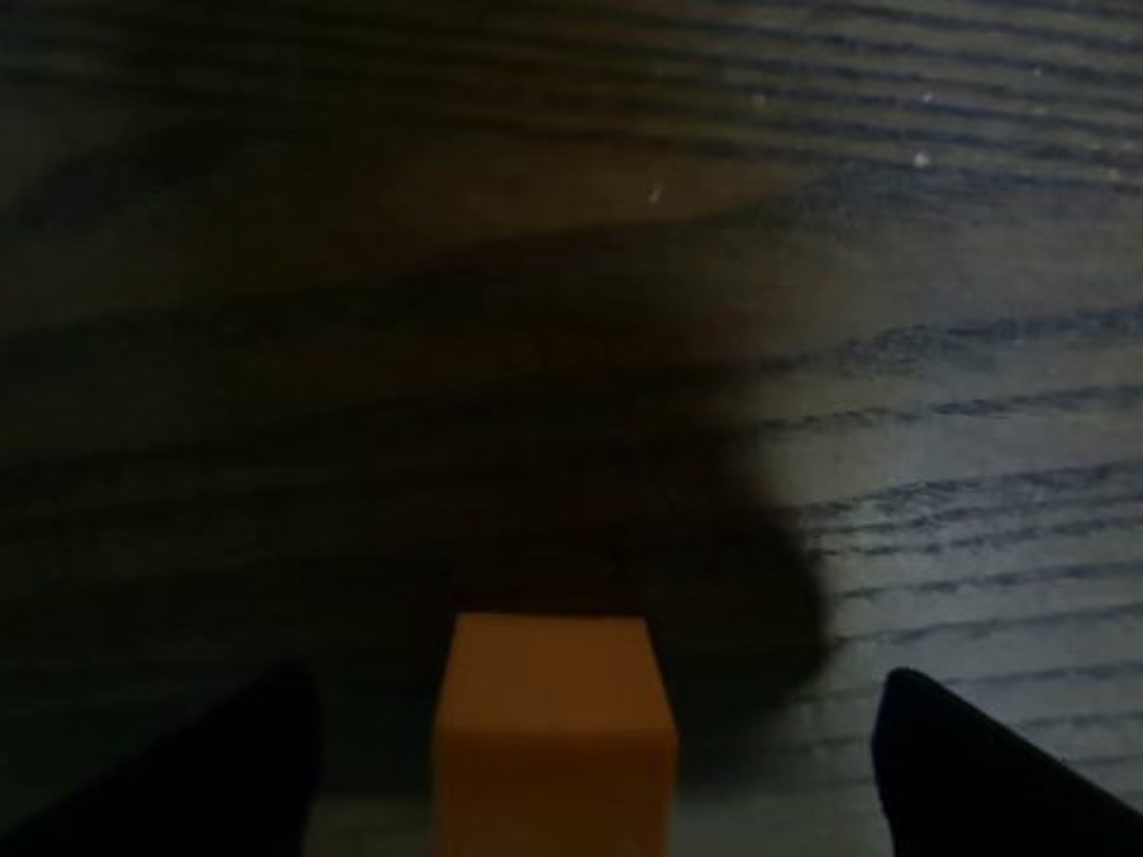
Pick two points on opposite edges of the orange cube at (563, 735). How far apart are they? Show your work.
Real size ≈ 2.4 cm
Opposite edges: (434, 735), (677, 735)
Size in the image = 677 - 434 = 243 px
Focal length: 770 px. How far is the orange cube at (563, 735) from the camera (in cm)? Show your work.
Depth = focal length × real size / size in the image = 770 × 2.4 / 243 = 7.6 cm
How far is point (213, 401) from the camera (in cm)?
9.5
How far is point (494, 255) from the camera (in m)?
0.09
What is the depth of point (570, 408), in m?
0.10
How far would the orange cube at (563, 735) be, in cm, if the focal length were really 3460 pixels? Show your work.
Depth = focal length × real size / size in the image = 3460 × 2.4 / 243 = 34.2 cm
